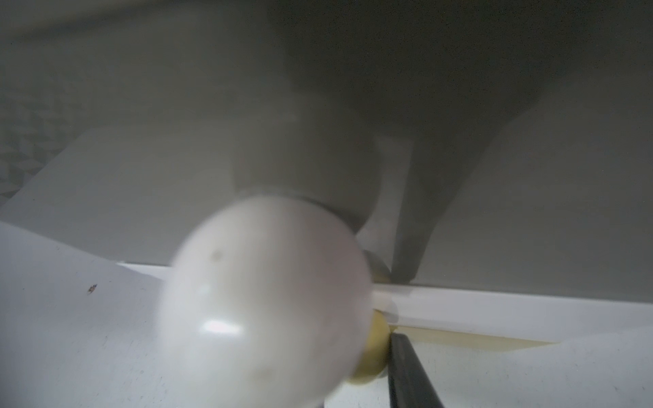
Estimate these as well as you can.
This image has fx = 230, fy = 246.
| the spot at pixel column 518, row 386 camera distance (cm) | 15.6 |
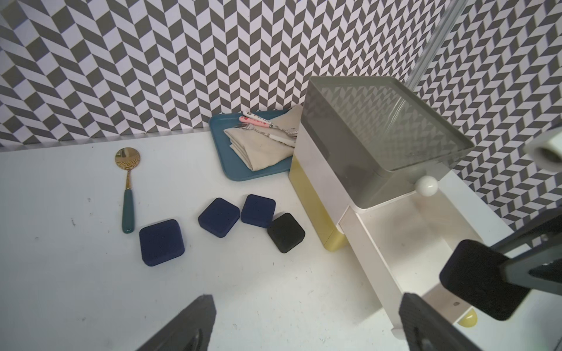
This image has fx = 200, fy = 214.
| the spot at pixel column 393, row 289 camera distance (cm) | 25.9 |
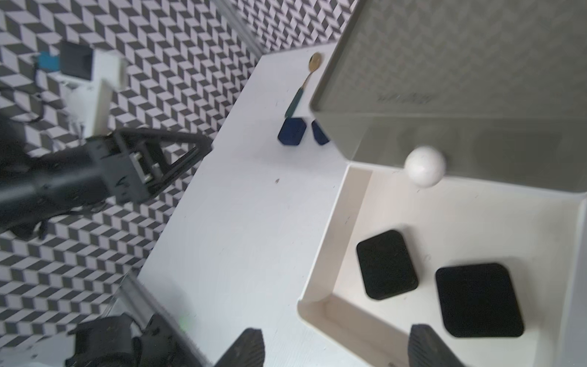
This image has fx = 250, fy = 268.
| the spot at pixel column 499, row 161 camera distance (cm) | 14.4 |
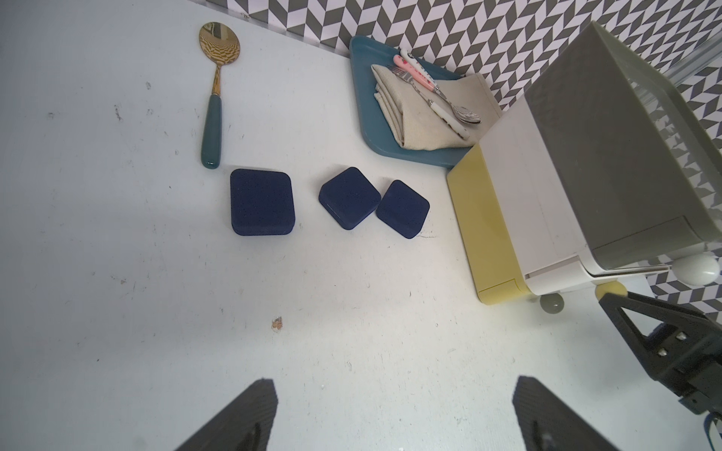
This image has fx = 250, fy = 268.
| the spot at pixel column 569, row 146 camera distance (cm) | 24.0 |
